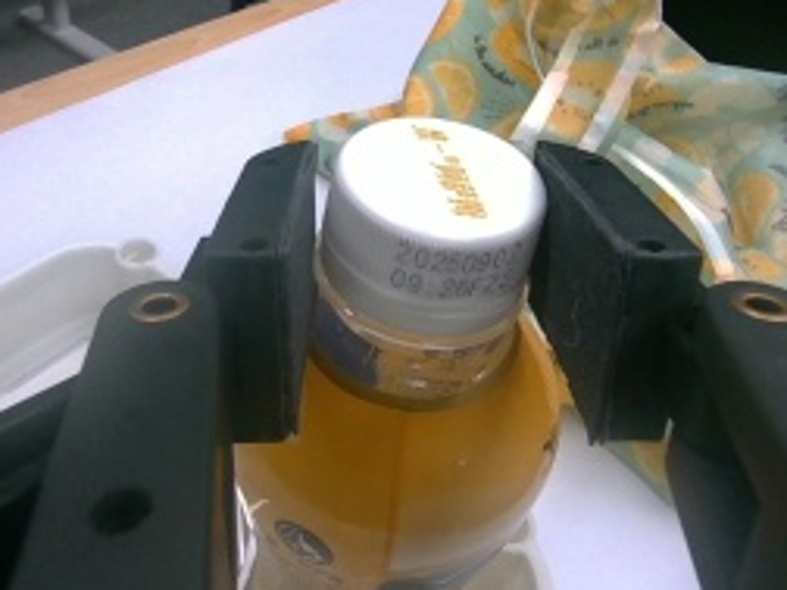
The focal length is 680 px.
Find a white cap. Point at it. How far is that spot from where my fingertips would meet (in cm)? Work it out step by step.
Where the fingertips would meet: at (410, 189), depth: about 10.8 cm
White cap: at (438, 195), depth: about 9.4 cm
Ahead = object depth - fingertip depth = 9.4 - 10.8 = -1.4 cm
Right of the fingertips: about 0.3 cm
Down from the fingertips: about 0.1 cm
Total distance = sqrt(ahead^2 + right^2 + down^2) = sqrt((-1.4)^2 + 0.3^2 + 0.1^2) = 1.4 cm
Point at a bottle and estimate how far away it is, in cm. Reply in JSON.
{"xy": [388, 497], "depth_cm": 9.4}
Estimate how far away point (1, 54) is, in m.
1.725
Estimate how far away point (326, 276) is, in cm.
9.9
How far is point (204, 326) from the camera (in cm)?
7.1
